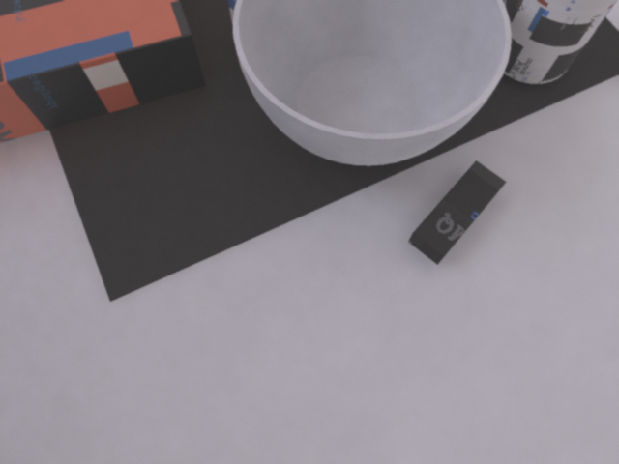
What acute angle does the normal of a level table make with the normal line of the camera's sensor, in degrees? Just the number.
22
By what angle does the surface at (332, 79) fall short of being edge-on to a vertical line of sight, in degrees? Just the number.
90
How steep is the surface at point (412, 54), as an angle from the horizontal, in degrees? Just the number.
55
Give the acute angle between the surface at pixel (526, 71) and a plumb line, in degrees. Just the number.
0
